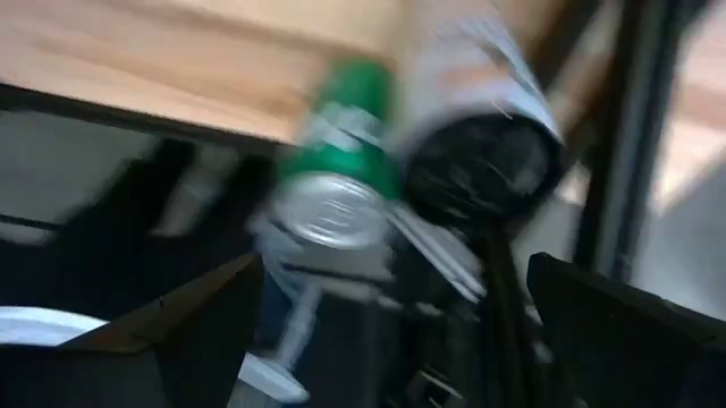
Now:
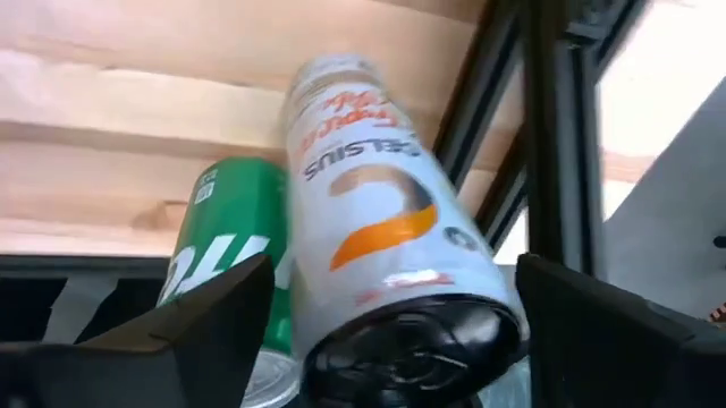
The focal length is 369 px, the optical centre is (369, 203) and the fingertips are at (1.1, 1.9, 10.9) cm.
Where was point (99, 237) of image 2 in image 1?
[229, 112]
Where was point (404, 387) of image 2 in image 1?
[470, 198]
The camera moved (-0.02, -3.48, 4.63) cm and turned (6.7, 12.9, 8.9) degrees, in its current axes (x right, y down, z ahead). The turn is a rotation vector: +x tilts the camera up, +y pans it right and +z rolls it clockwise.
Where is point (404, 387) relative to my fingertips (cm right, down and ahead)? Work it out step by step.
In image 1: (470, 198)
Lens distortion: small
Corrected for the turn = (470, 198) rotated by (-6.7, -12.9, -8.9) degrees = (386, 232)
Shift in y = 232 - 387 = -155 px
Pixels from centre = 232 - 203 = 29 px
Depth = (focal length * move down - pixels from centre * move ahead) / shift = (369 * (-3.48) - 29 * 4.63) / (-155) = (-1284.12 - 134.27) / (-155) = -1418.39 / (-155) = 9.2 cm
Right of the camera = (x - centre x) * depth / focal length = (404 - 369) * 9.2 / 369 = 0.9 cm
Down from the camera = (y - centre y) * depth / focal length = (387 - 203) * 9.2 / 369 = 4.6 cm
From the fingertips = (right, down, depth) - fingertips = (0.9, 4.6, 9.2) - (1.1, 1.9, 10.9) = (-0.2, 2.7, -1.7) cm
Between the fingers? no
